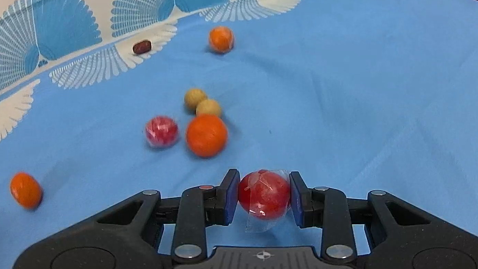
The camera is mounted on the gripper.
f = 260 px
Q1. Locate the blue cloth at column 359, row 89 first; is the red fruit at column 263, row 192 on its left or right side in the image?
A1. left

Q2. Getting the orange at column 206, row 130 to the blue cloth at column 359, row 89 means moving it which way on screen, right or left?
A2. right

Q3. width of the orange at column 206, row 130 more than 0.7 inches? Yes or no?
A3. yes

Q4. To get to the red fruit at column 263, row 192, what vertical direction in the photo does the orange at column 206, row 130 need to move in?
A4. down

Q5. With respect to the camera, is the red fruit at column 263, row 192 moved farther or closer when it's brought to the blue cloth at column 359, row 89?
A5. farther

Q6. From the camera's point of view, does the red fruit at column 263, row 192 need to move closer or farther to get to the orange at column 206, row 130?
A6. farther

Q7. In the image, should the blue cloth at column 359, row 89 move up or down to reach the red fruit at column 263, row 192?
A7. down

